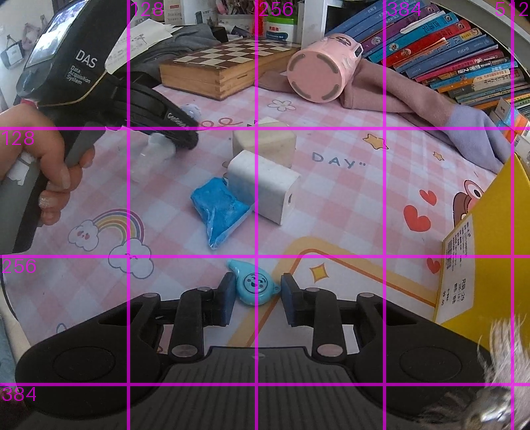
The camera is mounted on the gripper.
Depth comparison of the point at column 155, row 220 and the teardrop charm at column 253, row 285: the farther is the point at column 155, row 220.
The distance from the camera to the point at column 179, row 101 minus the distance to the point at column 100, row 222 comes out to 13.7 centimeters.
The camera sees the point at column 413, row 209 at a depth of 21.5 centimeters.
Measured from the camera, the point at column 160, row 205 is 20.9 centimeters away.
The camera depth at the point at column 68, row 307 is 14.7 centimeters.
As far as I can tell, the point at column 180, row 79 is 33.9 centimeters from the camera.
